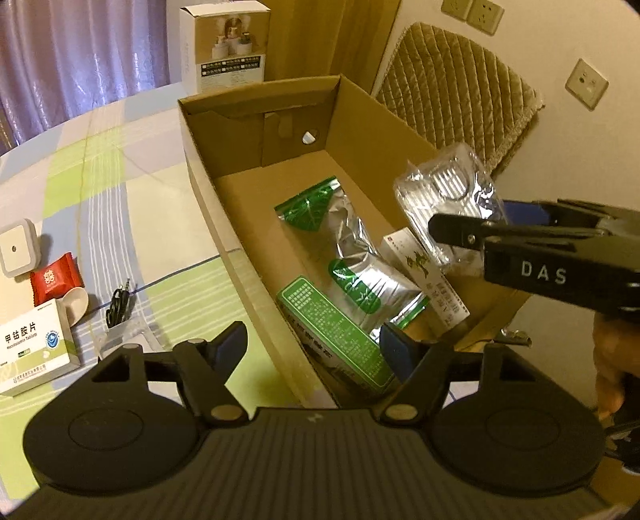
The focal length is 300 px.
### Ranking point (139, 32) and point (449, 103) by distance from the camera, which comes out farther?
Point (139, 32)

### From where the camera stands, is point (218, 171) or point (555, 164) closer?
Point (218, 171)

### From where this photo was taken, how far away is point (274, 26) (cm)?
52.8 centimetres

